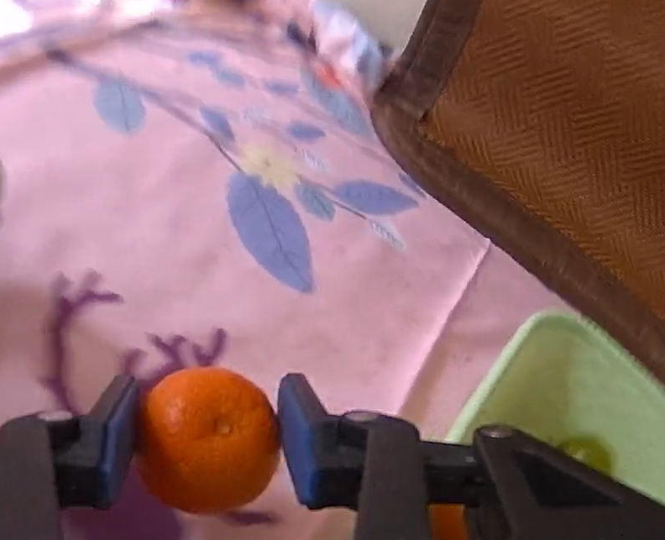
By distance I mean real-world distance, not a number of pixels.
Question: Checking: how far is the spot at pixel (x=98, y=427) from the spot at pixel (x=588, y=126)? Reply in plain English.
Answer: The straight-line distance between the spot at pixel (x=98, y=427) and the spot at pixel (x=588, y=126) is 368mm.

Question: Depth to the spot at pixel (x=505, y=271), please. Reply in plain English.
Answer: The z-distance from the camera to the spot at pixel (x=505, y=271) is 326mm.

Question: what depth is the spot at pixel (x=588, y=126) at
Reply in plain English.
Answer: Along the camera's viewing axis, the spot at pixel (x=588, y=126) is 379mm out.

Question: the depth at the spot at pixel (x=550, y=166)? Reply in plain English.
Answer: Looking through the camera, the spot at pixel (x=550, y=166) is about 398mm away.

